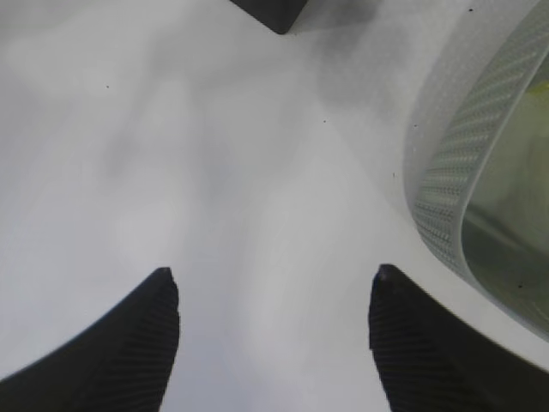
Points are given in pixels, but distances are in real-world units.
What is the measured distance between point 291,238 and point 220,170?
66mm

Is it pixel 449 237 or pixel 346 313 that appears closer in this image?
pixel 449 237

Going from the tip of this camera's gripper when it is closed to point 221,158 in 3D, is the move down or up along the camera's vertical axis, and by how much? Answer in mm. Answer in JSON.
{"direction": "up", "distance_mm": 46}

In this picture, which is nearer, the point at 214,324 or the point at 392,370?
the point at 392,370

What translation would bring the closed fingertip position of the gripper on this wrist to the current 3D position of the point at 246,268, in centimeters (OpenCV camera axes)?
(-1.9, 2.7, 16.2)

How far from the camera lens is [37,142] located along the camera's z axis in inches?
10.70

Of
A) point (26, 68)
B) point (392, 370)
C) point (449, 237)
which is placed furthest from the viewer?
point (26, 68)

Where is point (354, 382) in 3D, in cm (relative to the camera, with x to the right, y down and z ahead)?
(5.4, 13.2, 29.1)

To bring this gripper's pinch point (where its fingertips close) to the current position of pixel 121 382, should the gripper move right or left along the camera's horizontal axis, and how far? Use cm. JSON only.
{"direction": "left", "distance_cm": 2.7}

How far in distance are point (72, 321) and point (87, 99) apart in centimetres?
14.5

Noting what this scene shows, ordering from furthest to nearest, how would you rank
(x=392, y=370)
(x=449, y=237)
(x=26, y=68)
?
(x=26, y=68) > (x=449, y=237) > (x=392, y=370)

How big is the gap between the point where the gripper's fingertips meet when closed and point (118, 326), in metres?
0.048

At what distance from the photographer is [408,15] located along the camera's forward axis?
281mm

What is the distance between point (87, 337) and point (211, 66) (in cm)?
22.4

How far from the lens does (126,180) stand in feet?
0.906

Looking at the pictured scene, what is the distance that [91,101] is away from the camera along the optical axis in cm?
27.2

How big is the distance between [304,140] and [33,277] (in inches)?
7.83

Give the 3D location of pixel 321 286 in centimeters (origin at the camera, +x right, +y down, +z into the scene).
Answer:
(3.0, 6.6, 28.7)

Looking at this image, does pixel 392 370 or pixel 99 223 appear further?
pixel 99 223

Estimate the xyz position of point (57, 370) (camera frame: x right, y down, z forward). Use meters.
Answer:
(-0.036, 0.030, 0.069)

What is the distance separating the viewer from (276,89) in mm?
279

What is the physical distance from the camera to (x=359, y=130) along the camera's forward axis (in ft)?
0.929

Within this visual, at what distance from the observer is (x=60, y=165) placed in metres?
0.273

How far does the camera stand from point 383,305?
4.15 inches

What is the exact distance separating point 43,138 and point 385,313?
25.1 cm

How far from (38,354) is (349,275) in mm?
212

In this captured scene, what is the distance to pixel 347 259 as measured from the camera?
287 mm
